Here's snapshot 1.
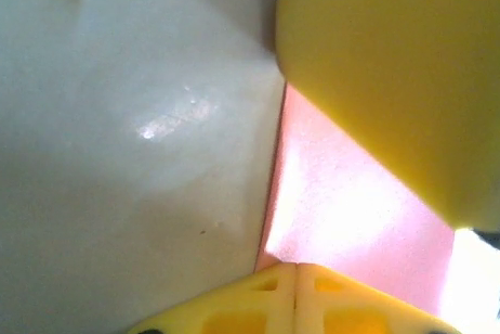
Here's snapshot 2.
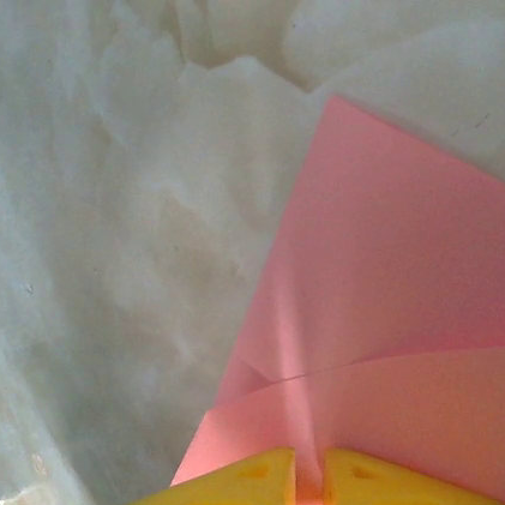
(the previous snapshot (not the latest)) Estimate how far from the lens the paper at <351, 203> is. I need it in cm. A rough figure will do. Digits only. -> 10
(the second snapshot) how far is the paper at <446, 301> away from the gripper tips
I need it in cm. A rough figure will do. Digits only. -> 4
